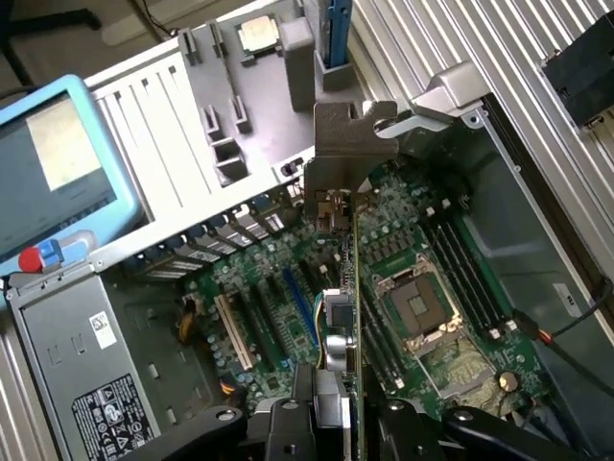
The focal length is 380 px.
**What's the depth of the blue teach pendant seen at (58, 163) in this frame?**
452 mm.

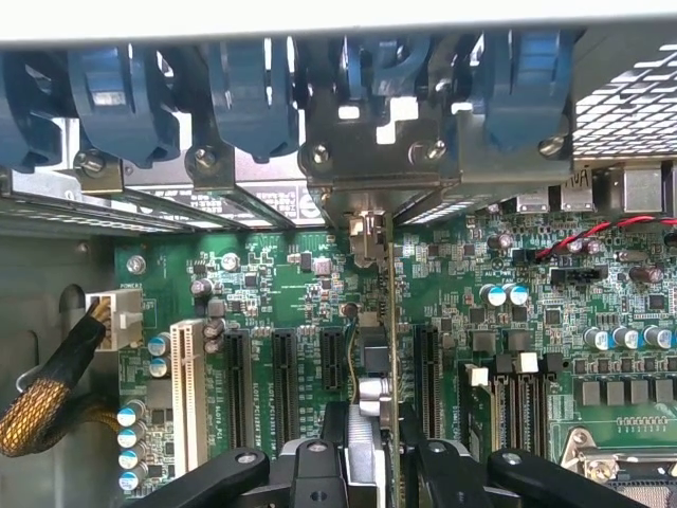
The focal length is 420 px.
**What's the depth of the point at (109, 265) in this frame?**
185 mm.

